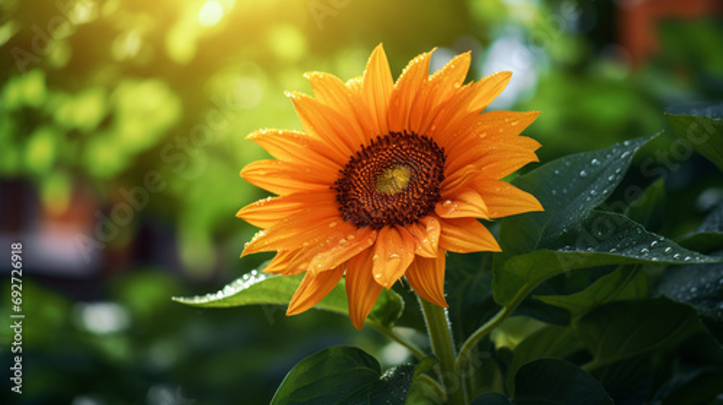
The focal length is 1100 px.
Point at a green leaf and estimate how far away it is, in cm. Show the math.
Pixel: (284, 294)
Edges: (174, 297), (402, 305)
Size in the image = sqrt((402 - 174)**2 + (305 - 297)**2) = 228 px
Actual size ~ 9.8 cm
Depth = focal length * actual size / size in the image = 1100 * 9.8 / 228 = 47.3 cm
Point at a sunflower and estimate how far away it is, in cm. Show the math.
Pixel: (388, 181)
Edges: (243, 253), (535, 112)
Size in the image = sqrt((535 - 243)**2 + (253 - 112)**2) = 324 px
Actual size ~ 13.4 cm
Depth = focal length * actual size / size in the image = 1100 * 13.4 / 324 = 45.5 cm
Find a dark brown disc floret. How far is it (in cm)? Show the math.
Pixel: (391, 181)
Edges: (340, 210), (443, 149)
Size in the image = sqrt((443 - 340)**2 + (210 - 149)**2) = 120 px
Actual size ~ 5.1 cm
Depth = focal length * actual size / size in the image = 1100 * 5.1 / 120 = 46.8 cm
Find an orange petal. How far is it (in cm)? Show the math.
Pixel: (284, 207)
Edges: (236, 216), (334, 194)
Size in the image = sqrt((334 - 236)**2 + (216 - 194)**2) = 100 px
Actual size ~ 4.2 cm
Depth = focal length * actual size / size in the image = 1100 * 4.2 / 100 = 46.2 cm
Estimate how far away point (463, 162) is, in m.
0.446
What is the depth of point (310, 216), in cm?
45.9
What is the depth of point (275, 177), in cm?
46.2
